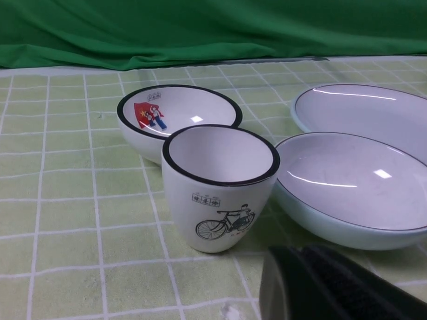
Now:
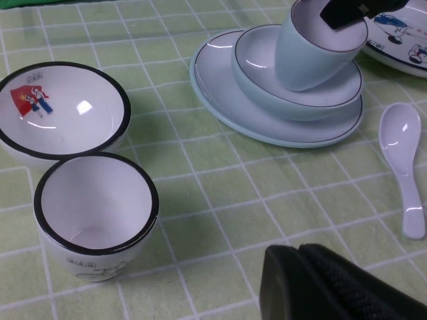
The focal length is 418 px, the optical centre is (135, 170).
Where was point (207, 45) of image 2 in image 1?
[311, 90]
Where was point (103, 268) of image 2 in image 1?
[226, 210]
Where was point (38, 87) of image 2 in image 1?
[156, 106]
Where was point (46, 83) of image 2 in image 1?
[163, 103]
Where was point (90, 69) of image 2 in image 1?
[203, 89]
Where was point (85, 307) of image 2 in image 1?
[201, 272]
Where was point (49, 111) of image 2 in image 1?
[164, 127]
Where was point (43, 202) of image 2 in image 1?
[171, 151]
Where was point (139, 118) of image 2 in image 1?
hidden
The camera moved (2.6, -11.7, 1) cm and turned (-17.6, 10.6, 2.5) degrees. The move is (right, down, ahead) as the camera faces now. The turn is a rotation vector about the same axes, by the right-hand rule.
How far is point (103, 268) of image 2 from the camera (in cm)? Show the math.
Same point in image 1: (226, 210)
Lens distortion: small
Without the rotation = (226, 210) rotated by (17.6, -10.6, -2.5) degrees = (146, 78)
Parallax in y = 78 - 268 = -190 px
Pixels from centre = 78 - 170 = -92 px
Depth = (focal length * move down - pixels from centre * move ahead) / parallax = (418 * (-11.7) - (-92) * 1) / (-190) = (-4890.6 - (-92)) / (-190) = -4798.6 / (-190) = 25.3 cm
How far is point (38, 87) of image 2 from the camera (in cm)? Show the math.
Same point in image 1: (156, 106)
Lens distortion: small
Without the rotation = (156, 106) rotated by (17.6, -10.6, -2.5) degrees = (70, -37)
Parallax in y = -37 - 87 = -124 px
Pixels from centre = -37 - 170 = -207 px
Depth = (focal length * move down - pixels from centre * move ahead) / parallax = (418 * (-11.7) - (-207) * 1) / (-124) = (-4890.6 - (-207)) / (-124) = -4683.6 / (-124) = 37.8 cm
